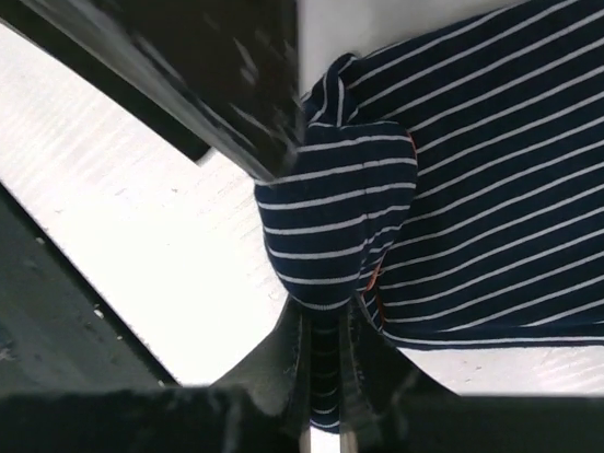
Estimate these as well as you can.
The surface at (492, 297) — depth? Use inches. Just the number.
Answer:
6.0
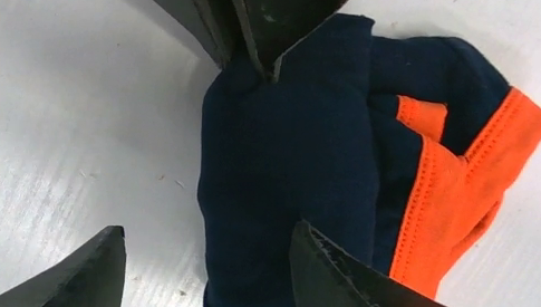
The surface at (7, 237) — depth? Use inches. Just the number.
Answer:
6.9
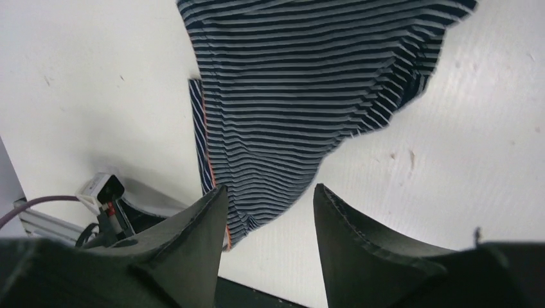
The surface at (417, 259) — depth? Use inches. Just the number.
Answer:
1.7
